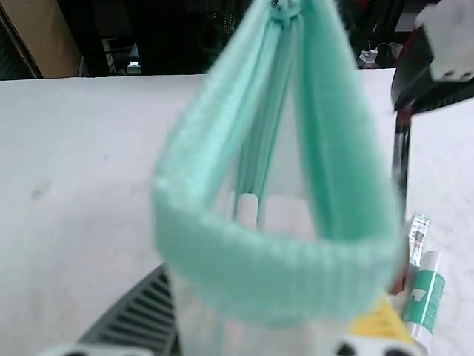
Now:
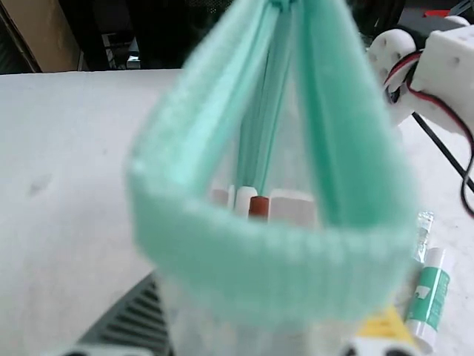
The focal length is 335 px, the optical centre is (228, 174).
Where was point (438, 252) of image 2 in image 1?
[433, 256]
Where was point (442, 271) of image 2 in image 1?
[437, 274]
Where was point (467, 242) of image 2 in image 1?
[462, 245]
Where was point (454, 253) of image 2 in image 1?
[449, 256]
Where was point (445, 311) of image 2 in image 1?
[440, 313]
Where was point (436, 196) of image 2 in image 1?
[432, 201]
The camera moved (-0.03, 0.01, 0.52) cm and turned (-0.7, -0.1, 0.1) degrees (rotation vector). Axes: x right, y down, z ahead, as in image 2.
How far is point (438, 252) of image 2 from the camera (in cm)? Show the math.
Same point in image 1: (433, 256)
Lens distortion: small
Corrected for the turn = (433, 256) rotated by (0.7, 0.1, -0.1) degrees = (433, 251)
Disparity in x = 433 - 438 = -5 px, too small to triangulate
Depth by eye ≈ 27.7 cm
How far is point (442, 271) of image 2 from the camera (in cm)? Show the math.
Same point in image 1: (437, 274)
Lens distortion: small
Corrected for the turn = (437, 274) rotated by (0.7, 0.1, -0.1) degrees = (437, 269)
Disparity in x = 437 - 442 = -5 px, too small to triangulate
Depth by eye ≈ 26.6 cm
